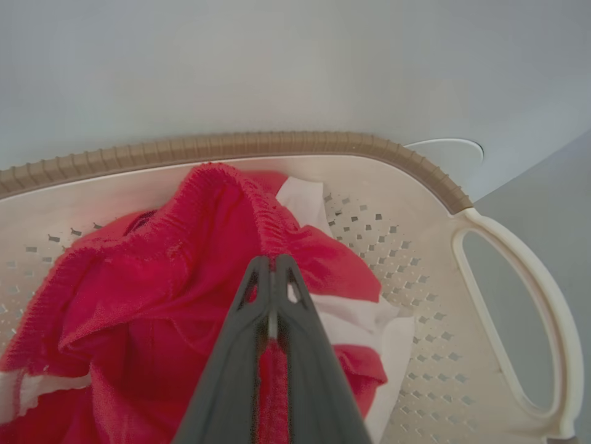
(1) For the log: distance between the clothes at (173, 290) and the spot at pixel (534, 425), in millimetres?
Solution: About 169 millimetres.
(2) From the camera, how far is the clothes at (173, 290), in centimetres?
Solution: About 14.3 centimetres.
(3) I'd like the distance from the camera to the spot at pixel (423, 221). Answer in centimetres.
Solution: About 16.9 centimetres.
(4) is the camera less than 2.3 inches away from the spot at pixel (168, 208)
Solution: No.
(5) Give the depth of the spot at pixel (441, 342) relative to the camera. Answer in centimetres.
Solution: About 16.7 centimetres.
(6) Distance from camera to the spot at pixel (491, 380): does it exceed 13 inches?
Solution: No.
